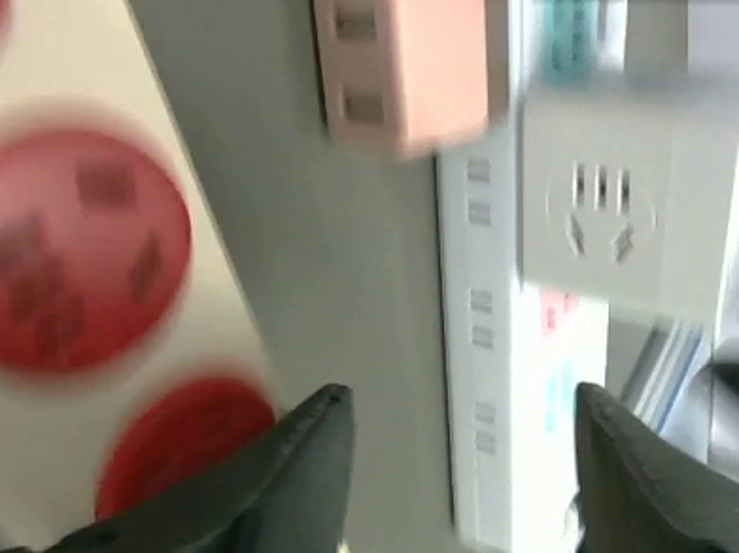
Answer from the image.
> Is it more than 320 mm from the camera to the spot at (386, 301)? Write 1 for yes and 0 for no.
0
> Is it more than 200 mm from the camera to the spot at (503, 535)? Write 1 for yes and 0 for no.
1
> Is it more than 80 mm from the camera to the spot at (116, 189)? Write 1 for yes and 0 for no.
1
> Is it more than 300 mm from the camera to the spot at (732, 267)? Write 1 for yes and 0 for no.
0
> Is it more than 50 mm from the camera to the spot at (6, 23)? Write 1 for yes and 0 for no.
1
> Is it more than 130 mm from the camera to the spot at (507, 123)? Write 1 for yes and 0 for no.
1
